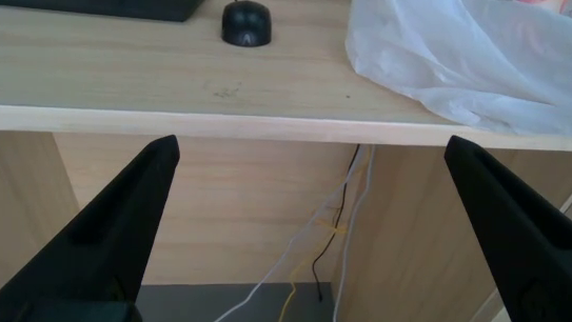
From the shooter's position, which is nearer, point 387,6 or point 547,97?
point 547,97

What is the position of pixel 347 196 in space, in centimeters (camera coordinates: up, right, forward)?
(-9.4, 15.5, 89.6)

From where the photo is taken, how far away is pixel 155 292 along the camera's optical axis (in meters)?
1.077

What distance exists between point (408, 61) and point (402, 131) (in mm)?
62

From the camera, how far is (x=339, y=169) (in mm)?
856

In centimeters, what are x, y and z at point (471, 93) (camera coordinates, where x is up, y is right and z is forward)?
(4.7, 12.9, 23.8)

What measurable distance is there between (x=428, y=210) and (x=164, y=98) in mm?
486

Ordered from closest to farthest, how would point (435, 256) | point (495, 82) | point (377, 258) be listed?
point (495, 82)
point (435, 256)
point (377, 258)

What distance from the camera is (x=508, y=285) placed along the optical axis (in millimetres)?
93

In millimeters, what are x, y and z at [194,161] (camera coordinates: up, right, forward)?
(-3, -220, 811)

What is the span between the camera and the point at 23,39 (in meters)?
0.302

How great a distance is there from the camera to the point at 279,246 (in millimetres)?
1040

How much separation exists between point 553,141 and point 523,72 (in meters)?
0.067

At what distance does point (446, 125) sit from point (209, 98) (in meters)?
0.172

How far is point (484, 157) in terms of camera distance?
114 millimetres

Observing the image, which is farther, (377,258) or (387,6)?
(377,258)

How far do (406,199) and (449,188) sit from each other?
137 millimetres

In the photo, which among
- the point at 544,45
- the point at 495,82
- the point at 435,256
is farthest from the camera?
the point at 435,256

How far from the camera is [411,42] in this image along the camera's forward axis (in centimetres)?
25.9

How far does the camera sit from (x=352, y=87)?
283mm

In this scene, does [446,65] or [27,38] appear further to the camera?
[27,38]

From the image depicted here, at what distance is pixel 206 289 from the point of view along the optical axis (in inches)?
42.94

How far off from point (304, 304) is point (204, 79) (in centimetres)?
96.6
